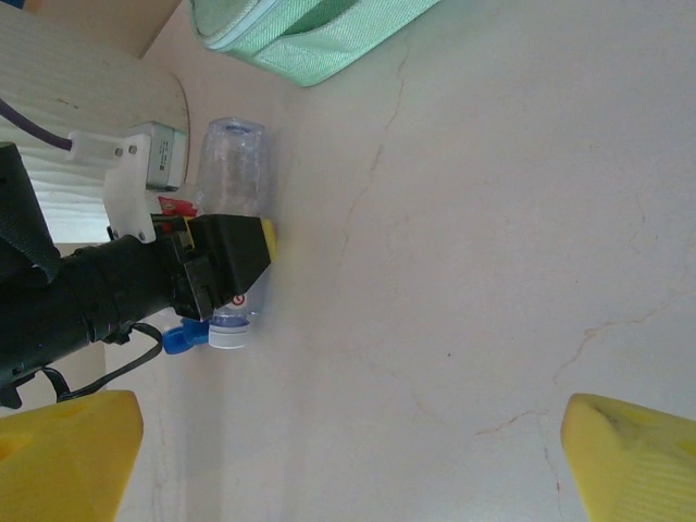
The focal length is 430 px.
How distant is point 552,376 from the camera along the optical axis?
205 millimetres

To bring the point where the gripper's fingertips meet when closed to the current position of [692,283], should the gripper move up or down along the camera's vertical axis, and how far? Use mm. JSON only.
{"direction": "up", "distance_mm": 25}

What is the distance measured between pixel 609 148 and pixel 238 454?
37.9cm

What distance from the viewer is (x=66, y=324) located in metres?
0.244

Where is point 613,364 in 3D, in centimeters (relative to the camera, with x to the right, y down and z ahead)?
(11.9, 4.6, 18.8)

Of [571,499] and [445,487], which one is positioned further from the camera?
[445,487]

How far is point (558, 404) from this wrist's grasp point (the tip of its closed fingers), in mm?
152

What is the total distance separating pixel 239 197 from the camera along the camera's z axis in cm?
35.5

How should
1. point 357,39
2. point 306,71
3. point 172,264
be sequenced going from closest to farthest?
point 357,39 < point 172,264 < point 306,71

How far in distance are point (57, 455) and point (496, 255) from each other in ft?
0.676

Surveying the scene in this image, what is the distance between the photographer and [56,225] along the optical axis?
436 millimetres

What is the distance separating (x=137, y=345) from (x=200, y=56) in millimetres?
379

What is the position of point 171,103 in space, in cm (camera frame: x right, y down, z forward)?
(-19.4, -17.5, 47.1)

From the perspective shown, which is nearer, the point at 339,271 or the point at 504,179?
the point at 504,179

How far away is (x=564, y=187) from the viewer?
20.4cm

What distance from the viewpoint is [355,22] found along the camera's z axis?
23.7 cm

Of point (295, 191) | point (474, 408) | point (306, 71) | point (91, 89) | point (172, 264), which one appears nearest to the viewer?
point (474, 408)

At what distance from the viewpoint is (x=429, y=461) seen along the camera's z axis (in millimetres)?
252

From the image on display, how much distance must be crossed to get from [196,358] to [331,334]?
0.707ft

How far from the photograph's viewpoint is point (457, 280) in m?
0.243

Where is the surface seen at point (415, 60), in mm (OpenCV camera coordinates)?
(44, -126, 268)

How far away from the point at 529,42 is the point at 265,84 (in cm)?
23.7

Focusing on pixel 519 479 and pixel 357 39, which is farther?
pixel 357 39

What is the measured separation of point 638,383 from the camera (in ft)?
0.593

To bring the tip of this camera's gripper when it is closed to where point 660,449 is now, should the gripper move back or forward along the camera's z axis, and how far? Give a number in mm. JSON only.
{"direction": "back", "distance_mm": 27}

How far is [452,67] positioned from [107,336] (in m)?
0.273

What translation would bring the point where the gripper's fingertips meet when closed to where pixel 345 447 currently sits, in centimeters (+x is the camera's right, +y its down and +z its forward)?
(-0.2, 9.8, 20.7)
